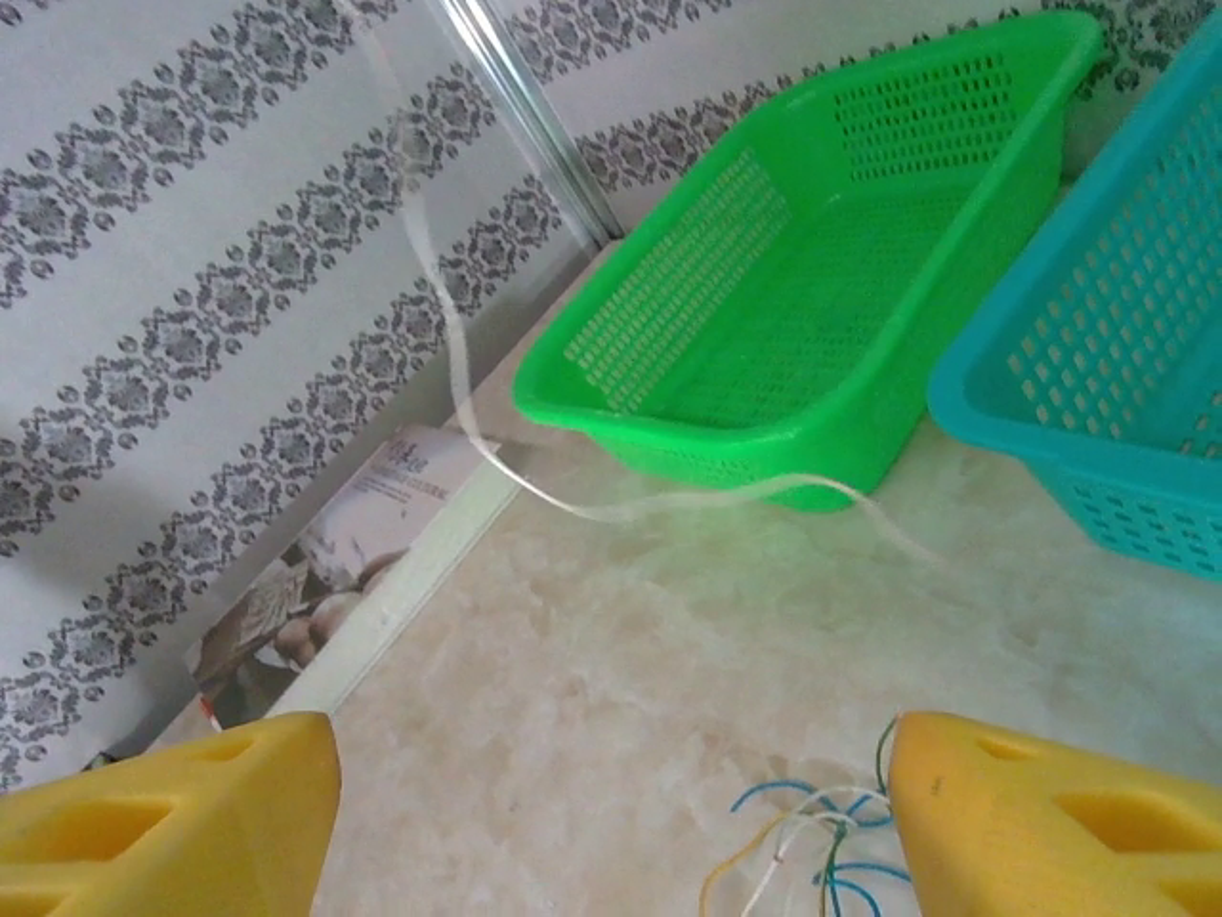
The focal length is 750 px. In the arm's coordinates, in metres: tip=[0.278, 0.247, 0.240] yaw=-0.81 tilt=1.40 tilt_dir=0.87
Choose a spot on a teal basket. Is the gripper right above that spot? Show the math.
Teal basket: pixel (1083, 373)
Spot straight below the gripper: below the picture
Error right in the picture ≈ 0.133 m
Error up in the picture ≈ 0.218 m
Picture right, in the arm's axes = (cos(yaw), sin(yaw)) = (cos(-0.81), sin(-0.81)) = (0.689, -0.724)
Picture up, in the arm's axes = (-sin(yaw), cos(yaw)) = (0.724, 0.689)
Move = error right × picture right + error up × picture up = 0.133 × (0.689, -0.724) + 0.218 × (0.724, 0.689) = (0.249, 0.054) m
Goal = tip + move = (0.278, 0.247) + (0.249, 0.054) = (0.527, 0.301) m
Length of the move = √(0.249² + 0.054²) = 0.255 m
Lined up (within 0.02 m)? 0.255 ≥ 0.02, so no
